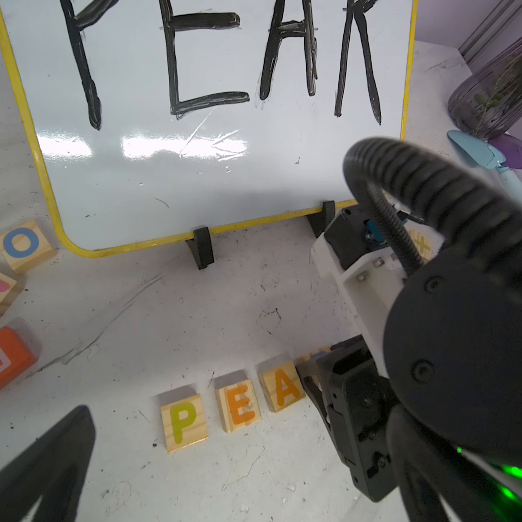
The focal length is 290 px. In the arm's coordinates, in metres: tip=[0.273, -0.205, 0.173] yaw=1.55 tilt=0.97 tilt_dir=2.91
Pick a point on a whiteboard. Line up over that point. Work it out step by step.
Whiteboard: pixel (157, 175)
Going straight down, the gripper lands at: (190, 419)
Error right in the image ≈ -0.045 m
Error up in the image ≈ 0.165 m
Image right, in the arm's axes = (cos(yaw), sin(yaw)) = (cos(1.55), sin(1.55)) = (0.021, 1.000)
Image up, in the arm's axes = (-sin(yaw), cos(yaw)) = (-1.000, 0.021)
Move = error right · image right + error up · image up = -0.045 · (0.021, 1.000) + 0.165 · (-1.000, 0.021) = (-0.166, -0.042) m
New position = tip + move = (0.273, -0.205) + (-0.166, -0.042) = (0.107, -0.247) m
Distance to move = √((-0.166)² + (-0.042)²) = 0.171 m
Already lined up (within 0.02 m)? 0.171 ≥ 0.02, so no
